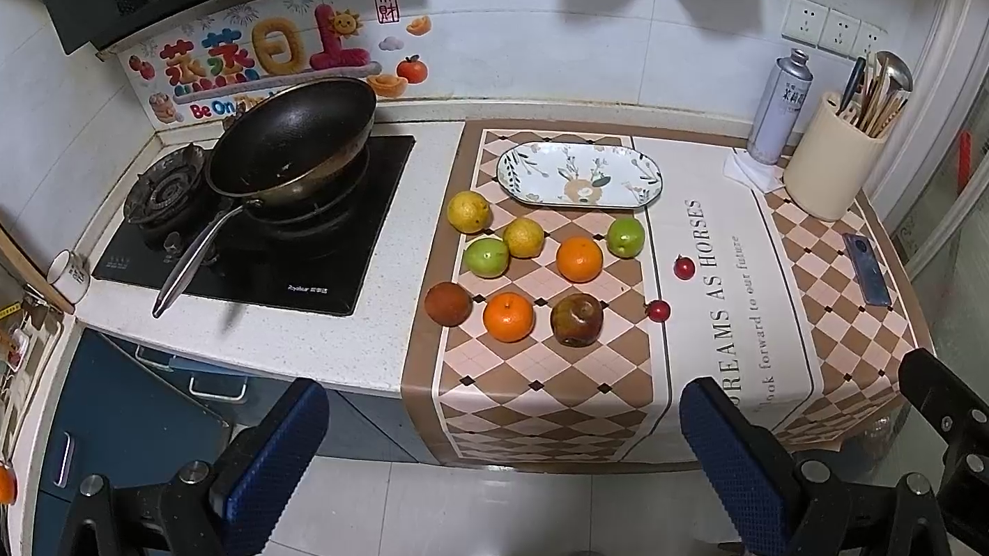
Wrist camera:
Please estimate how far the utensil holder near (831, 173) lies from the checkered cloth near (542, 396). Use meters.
about 0.625 meters
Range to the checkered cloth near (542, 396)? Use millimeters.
about 491 millimeters
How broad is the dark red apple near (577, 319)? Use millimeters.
about 64 millimeters
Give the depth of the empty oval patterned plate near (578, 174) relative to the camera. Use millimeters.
about 719 millimeters
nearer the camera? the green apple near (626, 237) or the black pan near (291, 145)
the green apple
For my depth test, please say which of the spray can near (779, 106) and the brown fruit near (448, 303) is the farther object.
the spray can
